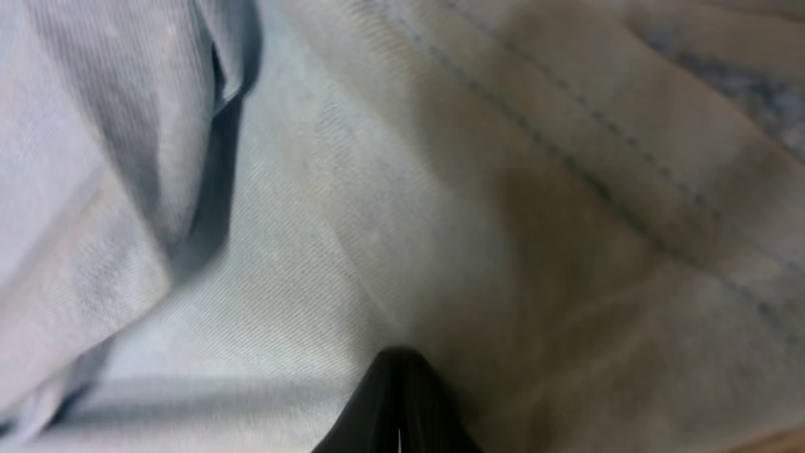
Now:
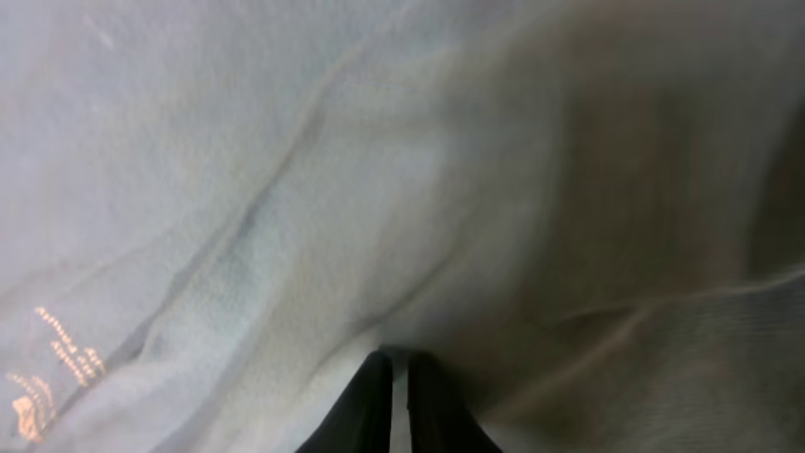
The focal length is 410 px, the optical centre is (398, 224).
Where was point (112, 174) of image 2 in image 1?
out of view
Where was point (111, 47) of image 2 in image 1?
out of view
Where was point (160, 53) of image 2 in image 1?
out of view
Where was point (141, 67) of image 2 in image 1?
out of view
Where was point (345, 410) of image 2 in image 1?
on the gripper
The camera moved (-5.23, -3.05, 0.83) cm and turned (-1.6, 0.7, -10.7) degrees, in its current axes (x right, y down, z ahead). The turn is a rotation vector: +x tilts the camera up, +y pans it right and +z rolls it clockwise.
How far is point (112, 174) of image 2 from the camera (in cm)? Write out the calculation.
Same point in image 1: out of view, so can't triangulate
Depth ≈ 11.7 cm
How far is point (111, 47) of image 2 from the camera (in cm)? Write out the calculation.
Same point in image 1: out of view, so can't triangulate
Depth ≈ 10.5 cm
